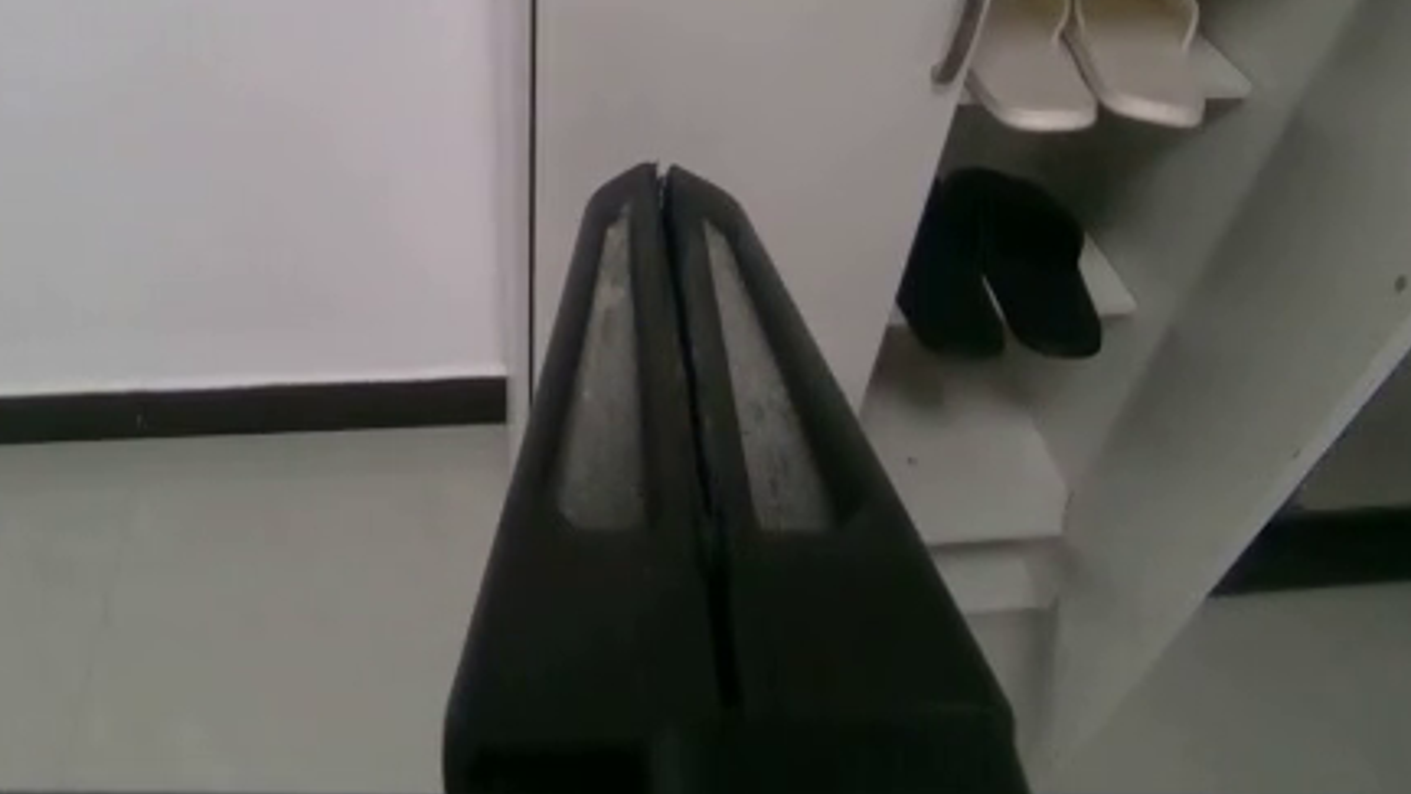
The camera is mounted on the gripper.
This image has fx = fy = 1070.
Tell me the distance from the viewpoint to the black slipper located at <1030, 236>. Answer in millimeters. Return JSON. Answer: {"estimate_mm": 995}
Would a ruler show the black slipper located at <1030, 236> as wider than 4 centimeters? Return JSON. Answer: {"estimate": true}
